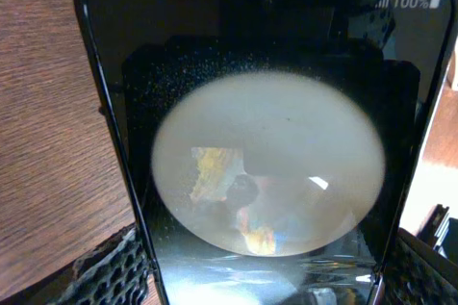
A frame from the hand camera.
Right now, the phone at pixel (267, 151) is 3.6 cm from the gripper tips.
